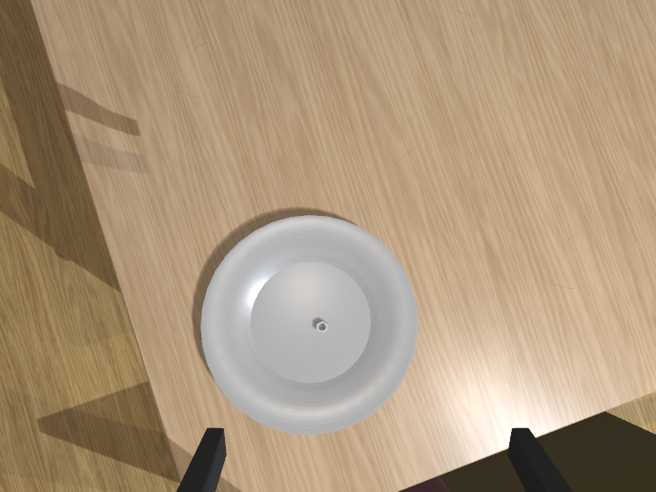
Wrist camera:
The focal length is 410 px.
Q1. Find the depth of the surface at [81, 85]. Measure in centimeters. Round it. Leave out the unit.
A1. 38

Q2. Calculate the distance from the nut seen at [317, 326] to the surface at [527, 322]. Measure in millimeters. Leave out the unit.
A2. 199

